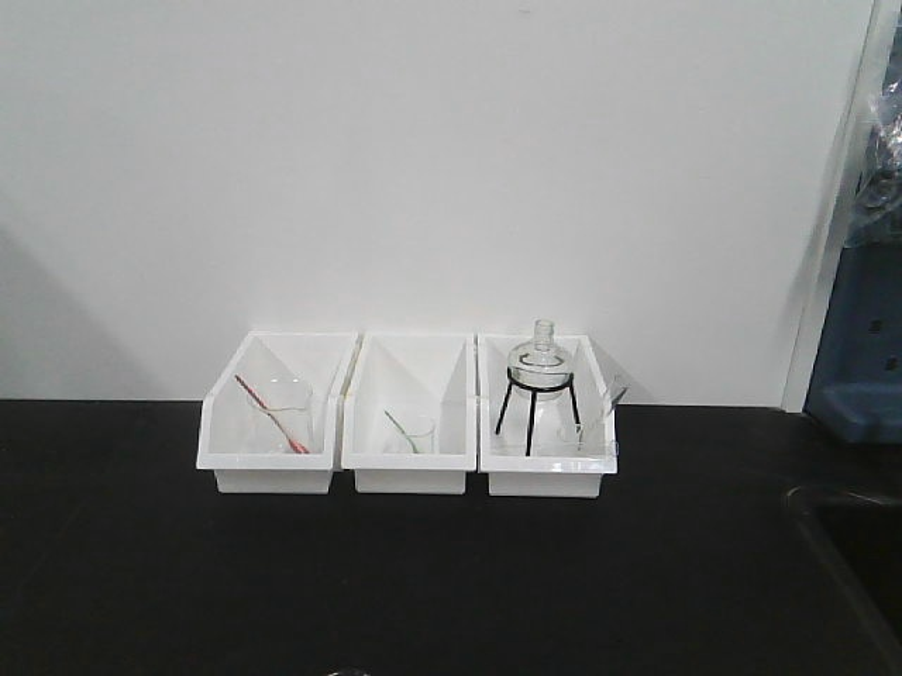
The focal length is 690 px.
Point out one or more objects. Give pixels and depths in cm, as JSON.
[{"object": "small beaker in middle bin", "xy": [406, 440], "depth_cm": 89.9}, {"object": "glass beaker in left bin", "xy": [289, 400], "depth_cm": 98.5}, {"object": "blue metal frame", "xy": [854, 390], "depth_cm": 94.9}, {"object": "black tripod stand", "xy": [502, 413], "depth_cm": 98.5}, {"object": "red stirring rod", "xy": [241, 380], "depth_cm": 85.7}]
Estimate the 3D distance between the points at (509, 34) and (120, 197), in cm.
54.0
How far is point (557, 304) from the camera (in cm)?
94.7
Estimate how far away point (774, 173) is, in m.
0.876
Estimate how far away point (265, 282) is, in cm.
93.9
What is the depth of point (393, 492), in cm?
82.2
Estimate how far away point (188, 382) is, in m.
1.016
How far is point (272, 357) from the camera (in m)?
0.973
